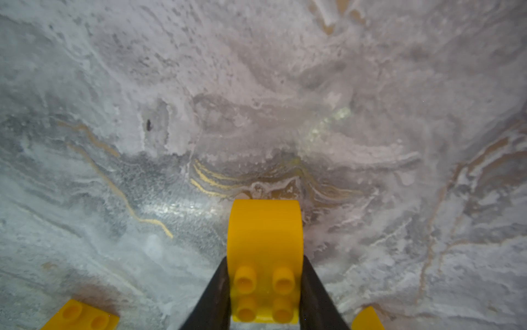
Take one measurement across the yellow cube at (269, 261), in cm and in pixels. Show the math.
Real size ≈ 3.1 cm
Edge pixels: (227, 260), (302, 262)
Size in pixels = √((302 − 227)² + (262 − 260)²) = 75 px
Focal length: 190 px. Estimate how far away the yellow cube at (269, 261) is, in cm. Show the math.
Distance = focal length × real size ÷ size in pixels = 190 × 3.1 ÷ 75 = 7.9 cm
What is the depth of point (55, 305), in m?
0.117
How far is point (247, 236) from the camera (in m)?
0.076
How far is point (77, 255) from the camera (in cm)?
10.4
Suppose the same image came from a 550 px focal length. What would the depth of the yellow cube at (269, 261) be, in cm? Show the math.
Distance = focal length × real size ÷ size in pixels = 550 × 3.1 ÷ 75 = 22.7 cm
